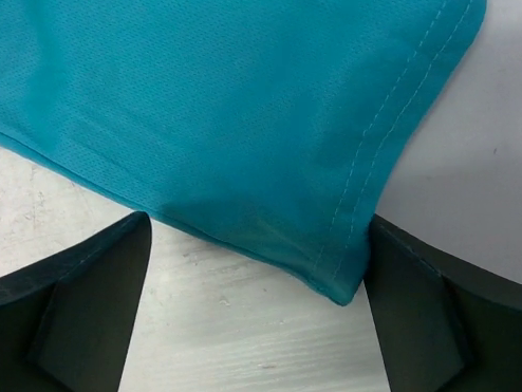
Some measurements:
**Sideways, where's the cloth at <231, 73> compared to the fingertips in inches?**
Left by 0.2 inches.

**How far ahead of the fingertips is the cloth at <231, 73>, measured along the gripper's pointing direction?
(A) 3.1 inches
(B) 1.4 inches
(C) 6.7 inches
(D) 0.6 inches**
B

